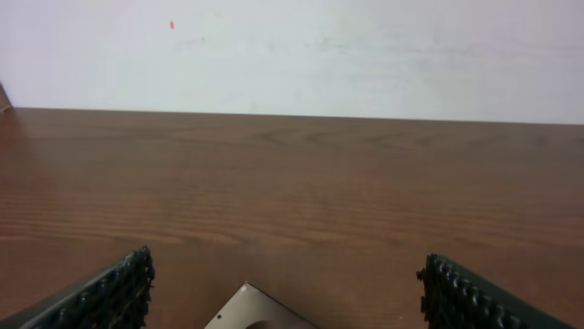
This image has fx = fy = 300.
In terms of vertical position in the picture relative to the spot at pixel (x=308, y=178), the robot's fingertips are further down.
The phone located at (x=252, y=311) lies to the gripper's left.
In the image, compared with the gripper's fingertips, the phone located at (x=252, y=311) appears lower.
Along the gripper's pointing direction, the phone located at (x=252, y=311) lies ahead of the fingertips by 0.096 metres.
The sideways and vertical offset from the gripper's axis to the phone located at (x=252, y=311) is 0.035 metres to the left and 0.145 metres down.
